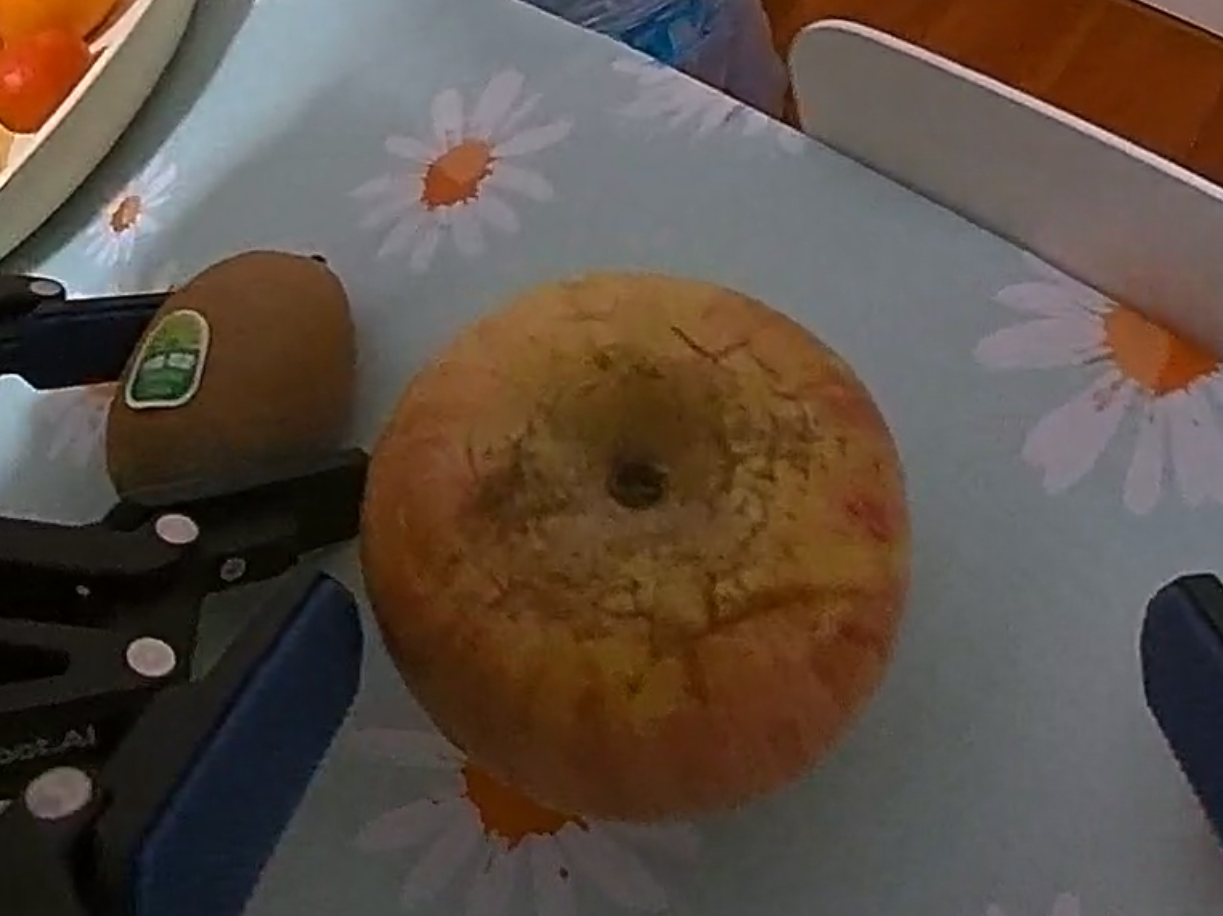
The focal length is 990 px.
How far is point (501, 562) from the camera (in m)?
0.099
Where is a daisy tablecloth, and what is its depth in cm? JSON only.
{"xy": [840, 247], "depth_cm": 18.2}
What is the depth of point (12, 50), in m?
0.243
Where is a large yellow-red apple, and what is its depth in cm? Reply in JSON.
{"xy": [639, 544], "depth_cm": 10.1}
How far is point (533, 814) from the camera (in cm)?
14.2
